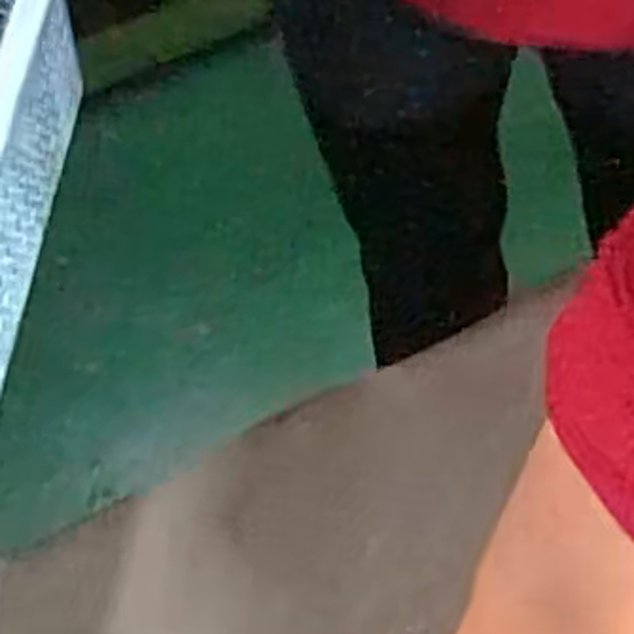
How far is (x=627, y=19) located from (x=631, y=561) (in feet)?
1.131

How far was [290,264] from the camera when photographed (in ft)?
4.615

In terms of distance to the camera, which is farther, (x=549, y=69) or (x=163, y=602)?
(x=549, y=69)

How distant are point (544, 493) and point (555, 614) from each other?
2.9 cm

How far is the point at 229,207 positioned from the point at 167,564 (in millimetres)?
967

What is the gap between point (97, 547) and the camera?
518 millimetres

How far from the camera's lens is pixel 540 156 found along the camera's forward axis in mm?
731

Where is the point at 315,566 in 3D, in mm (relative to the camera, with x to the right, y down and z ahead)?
(-1, 114, 510)

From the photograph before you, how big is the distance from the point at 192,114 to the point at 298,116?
0.501ft

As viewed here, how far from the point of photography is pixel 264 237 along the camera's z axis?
4.660 feet

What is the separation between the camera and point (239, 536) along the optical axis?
52.1cm

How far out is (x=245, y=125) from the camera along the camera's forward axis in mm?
1512

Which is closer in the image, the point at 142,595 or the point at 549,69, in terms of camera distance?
the point at 142,595

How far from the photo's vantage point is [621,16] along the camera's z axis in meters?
0.519

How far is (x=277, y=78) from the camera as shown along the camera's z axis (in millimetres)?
1522

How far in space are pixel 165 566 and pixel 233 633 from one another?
0.147 ft

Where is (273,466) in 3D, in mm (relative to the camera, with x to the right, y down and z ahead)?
(-21, 73, 540)

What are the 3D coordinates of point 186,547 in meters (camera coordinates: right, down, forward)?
(-0.061, 0.108, 0.517)

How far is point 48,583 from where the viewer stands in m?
0.506

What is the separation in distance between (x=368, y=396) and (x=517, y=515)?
0.871ft
